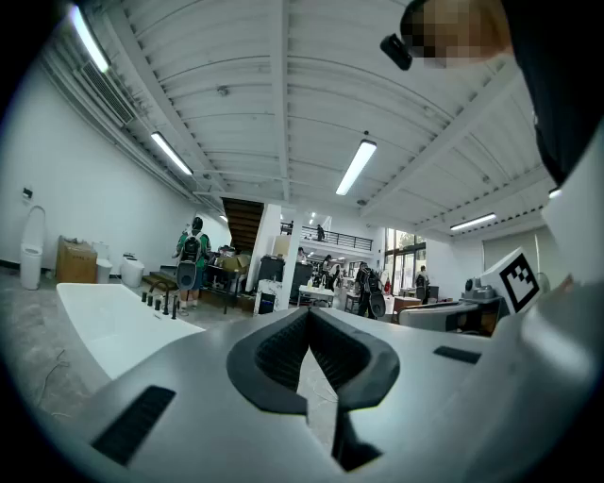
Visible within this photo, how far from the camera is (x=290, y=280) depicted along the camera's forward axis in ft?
10.06

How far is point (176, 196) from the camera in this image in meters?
3.27

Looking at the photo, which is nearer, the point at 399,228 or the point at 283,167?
the point at 283,167

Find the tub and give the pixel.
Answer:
(99, 325)

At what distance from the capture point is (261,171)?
2705 mm

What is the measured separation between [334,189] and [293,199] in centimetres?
111.9

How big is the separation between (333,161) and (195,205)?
4.77m

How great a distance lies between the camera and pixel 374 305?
7.555 ft

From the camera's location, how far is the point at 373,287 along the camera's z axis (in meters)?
2.48

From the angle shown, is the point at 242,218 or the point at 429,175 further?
the point at 242,218

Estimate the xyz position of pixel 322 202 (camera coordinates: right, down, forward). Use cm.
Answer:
(41.5, -96.2, 359.8)

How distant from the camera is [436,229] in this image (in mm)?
3593

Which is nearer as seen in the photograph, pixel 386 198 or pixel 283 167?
pixel 283 167

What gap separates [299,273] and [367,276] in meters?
1.60

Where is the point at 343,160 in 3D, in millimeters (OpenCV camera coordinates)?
(607, -1269, 2082)

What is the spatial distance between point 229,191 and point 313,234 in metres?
3.17

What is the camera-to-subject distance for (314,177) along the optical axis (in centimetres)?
267.6

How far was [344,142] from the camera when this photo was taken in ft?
5.70
